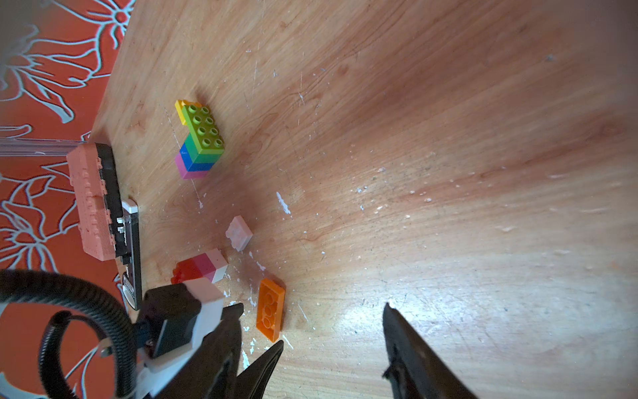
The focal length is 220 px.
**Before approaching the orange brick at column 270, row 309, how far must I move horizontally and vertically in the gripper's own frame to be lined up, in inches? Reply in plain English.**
Aligning the claw with the orange brick at column 270, row 309 in the gripper's own frame takes 2.0 inches left and 5.6 inches down.

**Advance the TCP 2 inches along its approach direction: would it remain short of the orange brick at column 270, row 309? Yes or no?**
Yes.

